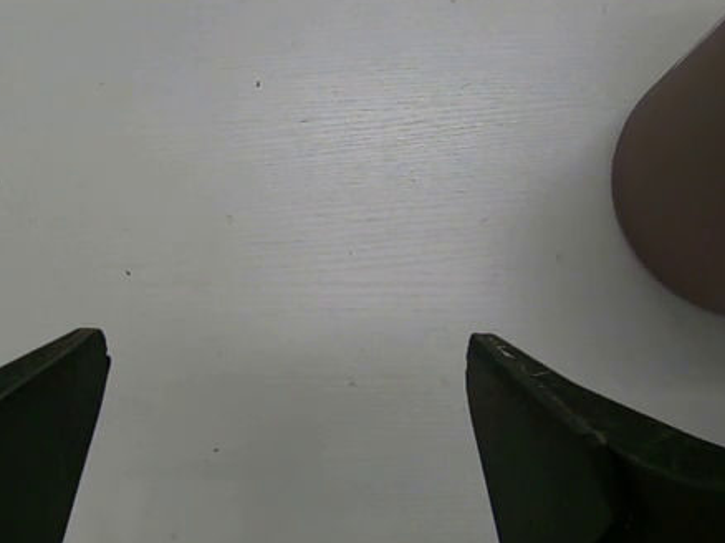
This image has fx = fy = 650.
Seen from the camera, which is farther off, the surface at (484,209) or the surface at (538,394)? the surface at (484,209)
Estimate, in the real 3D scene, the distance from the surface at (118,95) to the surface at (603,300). 31.9 cm
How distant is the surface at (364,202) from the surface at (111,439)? 21.0 cm
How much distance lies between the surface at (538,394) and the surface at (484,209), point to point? 29.5 cm
